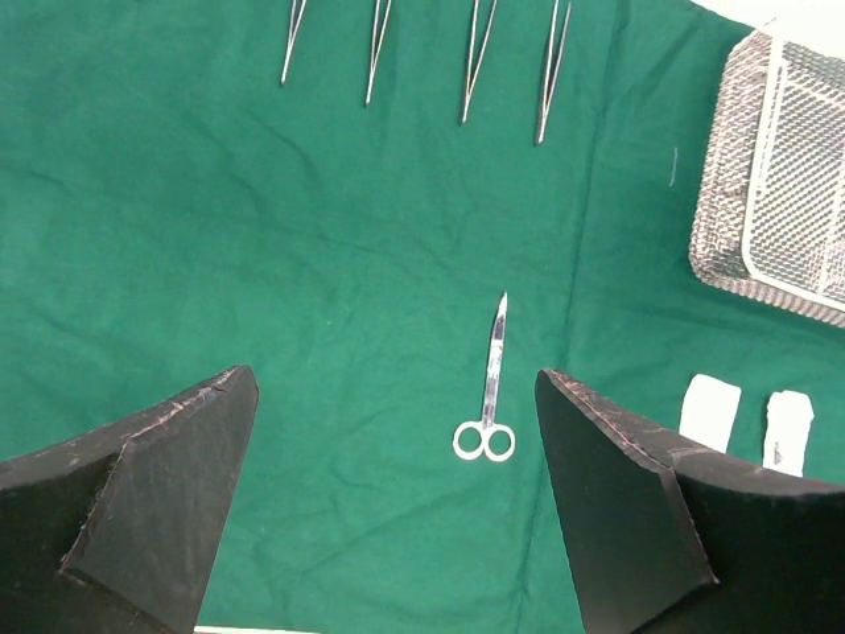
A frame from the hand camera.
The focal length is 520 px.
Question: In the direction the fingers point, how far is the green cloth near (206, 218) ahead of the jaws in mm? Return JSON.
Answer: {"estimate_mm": 213}

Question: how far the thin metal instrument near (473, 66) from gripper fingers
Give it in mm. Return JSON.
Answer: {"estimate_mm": 362}

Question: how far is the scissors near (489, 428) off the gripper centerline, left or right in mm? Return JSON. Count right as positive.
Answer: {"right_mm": 67}

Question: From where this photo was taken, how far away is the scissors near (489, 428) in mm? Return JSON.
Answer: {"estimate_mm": 424}

